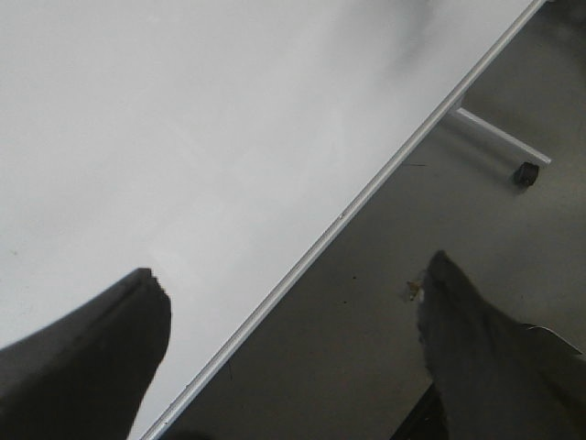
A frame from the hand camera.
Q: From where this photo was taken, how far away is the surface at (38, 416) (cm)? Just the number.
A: 6.7
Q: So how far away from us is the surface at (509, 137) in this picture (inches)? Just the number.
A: 48.2
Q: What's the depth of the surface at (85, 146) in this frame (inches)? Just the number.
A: 13.1
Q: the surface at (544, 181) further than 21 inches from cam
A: yes
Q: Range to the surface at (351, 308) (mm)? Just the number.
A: 1155
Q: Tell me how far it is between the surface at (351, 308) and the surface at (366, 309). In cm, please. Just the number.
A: 3.9
